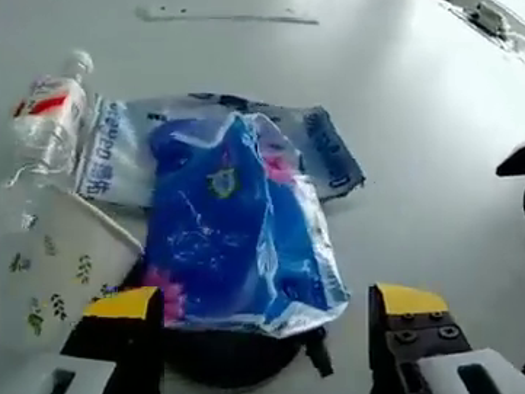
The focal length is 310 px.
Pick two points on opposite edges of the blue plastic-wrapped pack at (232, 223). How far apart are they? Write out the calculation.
Physical size ≈ 10.9 cm
Edge pixels: (149, 220), (325, 228)
Size in the image = √((325 - 149)² + (228 - 220)²) = 176 px
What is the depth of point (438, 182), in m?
0.29
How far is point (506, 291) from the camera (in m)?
0.21
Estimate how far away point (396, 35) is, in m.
0.58
